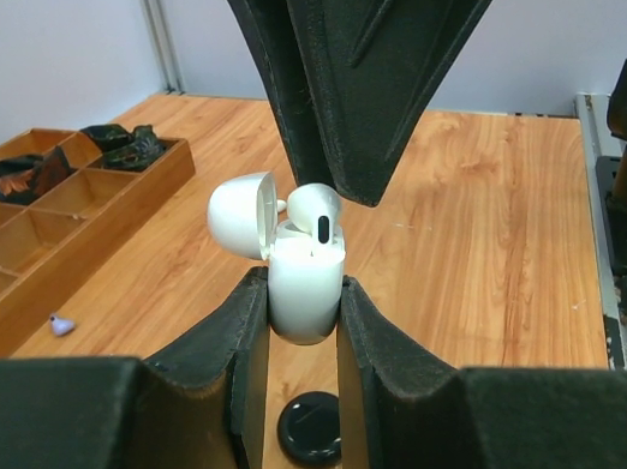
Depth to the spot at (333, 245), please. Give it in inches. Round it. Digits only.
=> 5
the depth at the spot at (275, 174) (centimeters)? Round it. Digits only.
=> 58
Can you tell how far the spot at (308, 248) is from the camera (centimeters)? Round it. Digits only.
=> 12
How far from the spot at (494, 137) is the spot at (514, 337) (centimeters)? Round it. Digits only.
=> 34
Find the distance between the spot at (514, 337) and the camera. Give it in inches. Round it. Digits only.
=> 14
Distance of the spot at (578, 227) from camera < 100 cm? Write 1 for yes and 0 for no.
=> 1
